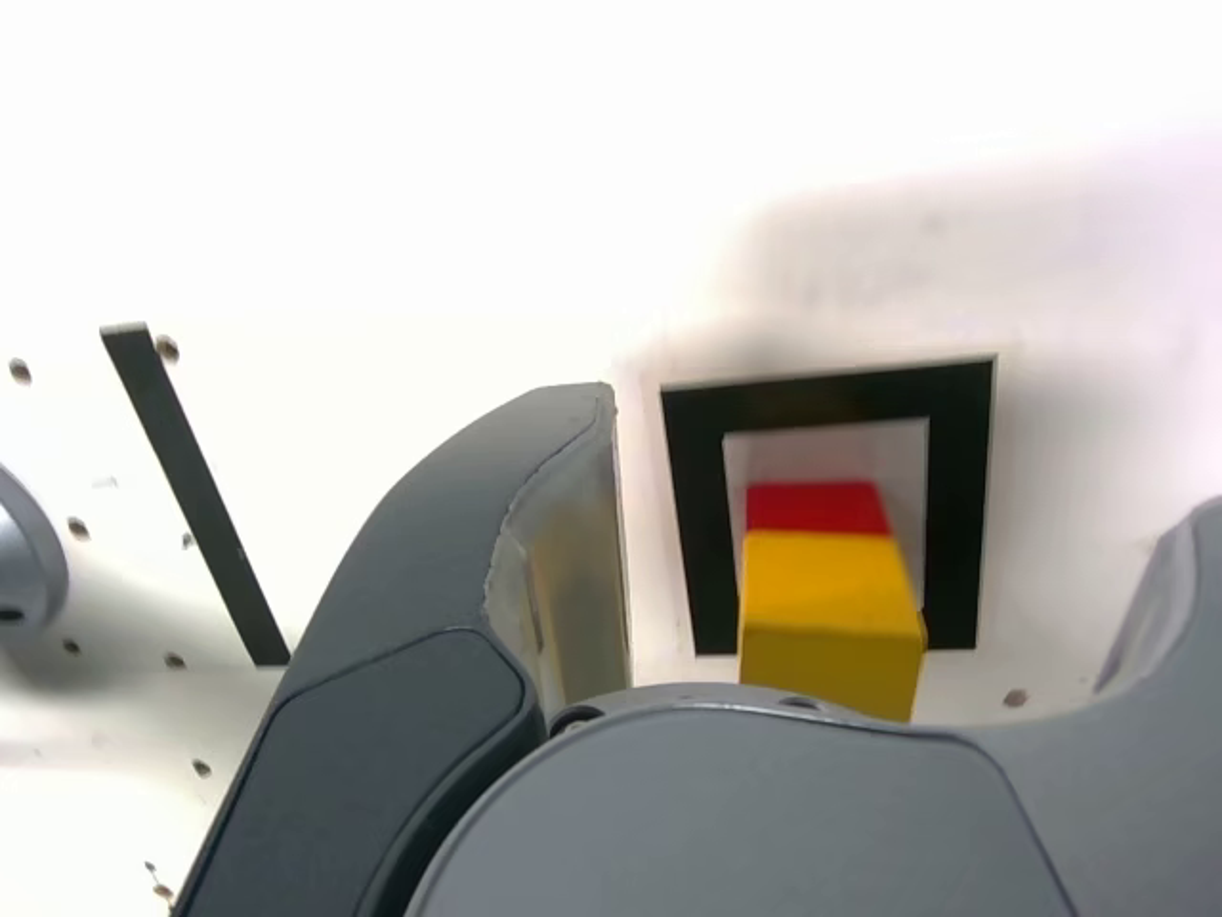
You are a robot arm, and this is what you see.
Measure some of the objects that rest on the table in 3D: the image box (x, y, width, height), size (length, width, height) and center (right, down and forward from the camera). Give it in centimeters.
red block: [747, 481, 143, 54], [3.9, 0.6, 2.5], [6.1, 1.3, 22.8] cm

